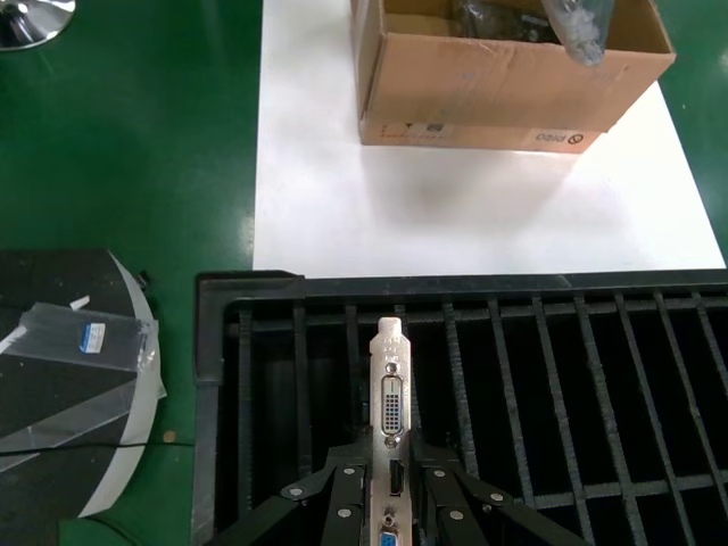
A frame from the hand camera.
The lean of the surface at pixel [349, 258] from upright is 90°.
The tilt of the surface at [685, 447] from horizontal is 67°.
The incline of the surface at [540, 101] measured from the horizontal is 88°.
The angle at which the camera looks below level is 67°.
